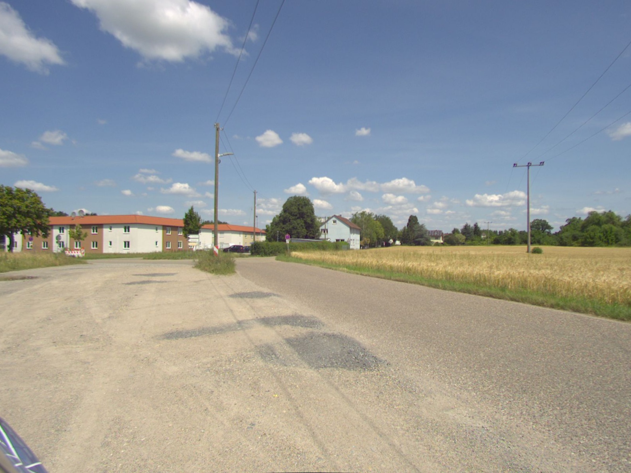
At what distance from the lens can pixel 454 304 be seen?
339 inches

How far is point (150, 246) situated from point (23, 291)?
65452 millimetres

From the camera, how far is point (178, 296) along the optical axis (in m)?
11.5

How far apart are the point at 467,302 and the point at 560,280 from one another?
3.02 meters

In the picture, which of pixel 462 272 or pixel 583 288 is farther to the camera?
pixel 462 272

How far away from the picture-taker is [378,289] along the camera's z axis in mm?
11454

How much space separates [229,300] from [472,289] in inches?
250

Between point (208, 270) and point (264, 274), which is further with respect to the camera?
point (208, 270)

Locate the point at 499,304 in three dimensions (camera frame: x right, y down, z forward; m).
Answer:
(4.02, 1.45, 8.65)

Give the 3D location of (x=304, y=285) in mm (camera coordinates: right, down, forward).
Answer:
(-366, 1596, 13227)

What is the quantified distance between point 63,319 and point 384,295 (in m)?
7.30

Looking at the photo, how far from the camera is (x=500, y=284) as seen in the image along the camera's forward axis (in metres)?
11.7

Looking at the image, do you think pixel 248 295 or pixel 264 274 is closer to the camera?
pixel 248 295

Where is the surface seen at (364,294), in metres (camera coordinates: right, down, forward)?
(1.32, 1.51, 10.52)

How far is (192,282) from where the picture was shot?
1600cm

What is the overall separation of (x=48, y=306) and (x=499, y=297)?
11.2 meters

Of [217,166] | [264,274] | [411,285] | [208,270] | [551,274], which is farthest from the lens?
[217,166]

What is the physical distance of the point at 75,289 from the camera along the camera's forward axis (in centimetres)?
1355

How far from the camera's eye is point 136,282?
51.9ft

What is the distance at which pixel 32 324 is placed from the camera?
7.59m

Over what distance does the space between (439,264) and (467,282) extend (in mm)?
3335

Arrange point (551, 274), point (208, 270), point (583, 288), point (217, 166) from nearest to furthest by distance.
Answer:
point (583, 288) < point (551, 274) < point (208, 270) < point (217, 166)

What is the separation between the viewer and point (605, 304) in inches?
299
